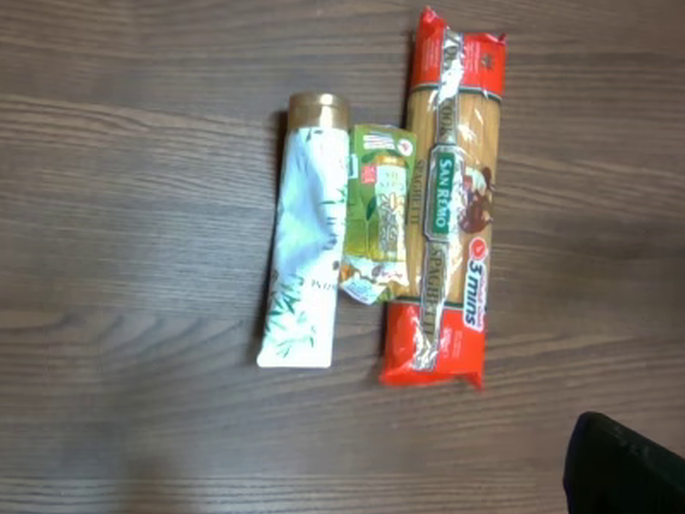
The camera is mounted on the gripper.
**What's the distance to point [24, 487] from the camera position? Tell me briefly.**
Roughly 0.377 metres from the viewpoint.

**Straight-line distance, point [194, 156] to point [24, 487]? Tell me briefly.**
Around 0.278 metres, point to point.

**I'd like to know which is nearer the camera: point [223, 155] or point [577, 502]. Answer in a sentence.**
Point [577, 502] is in front.

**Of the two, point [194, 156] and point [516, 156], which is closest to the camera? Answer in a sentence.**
That would be point [194, 156].

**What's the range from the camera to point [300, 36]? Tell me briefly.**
Roughly 0.472 metres from the viewpoint.

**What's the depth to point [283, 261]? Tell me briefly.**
Depth: 0.424 metres.

